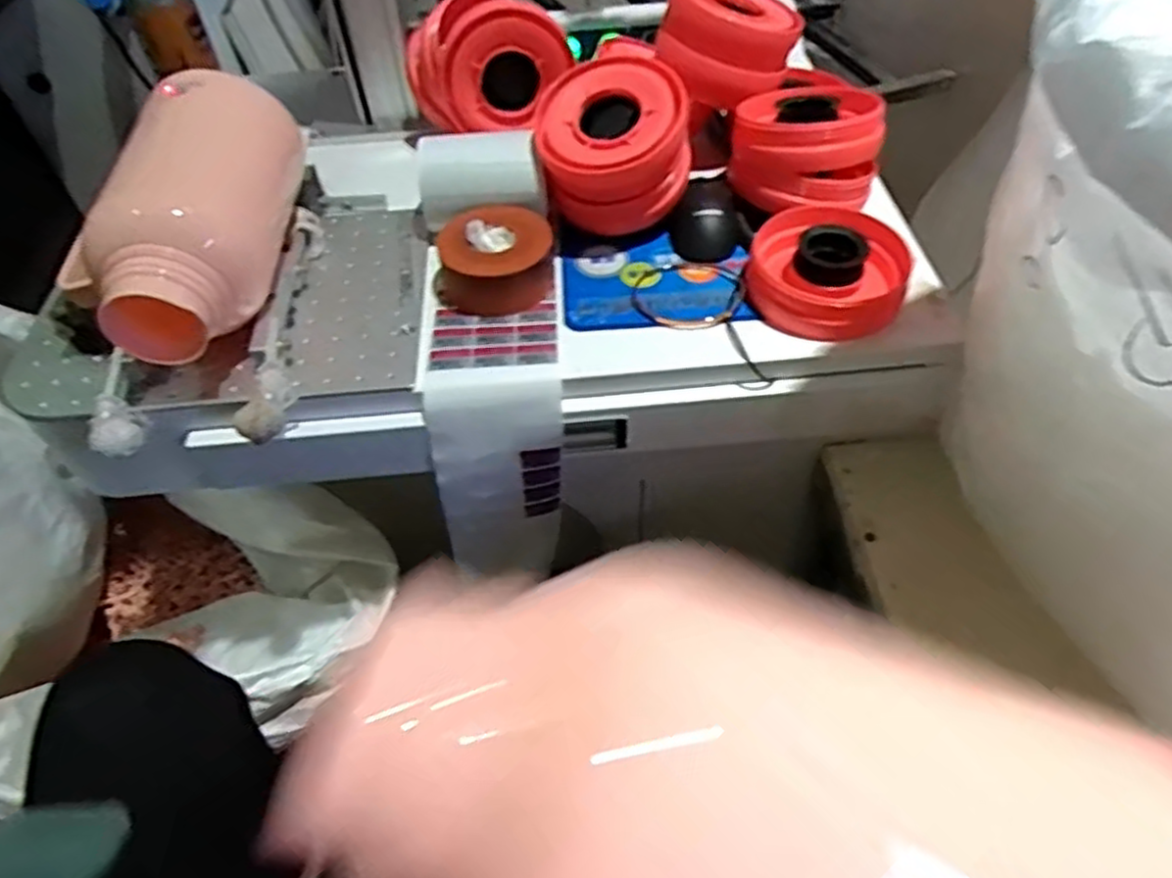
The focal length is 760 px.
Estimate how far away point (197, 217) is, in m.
0.52
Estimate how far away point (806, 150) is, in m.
0.64
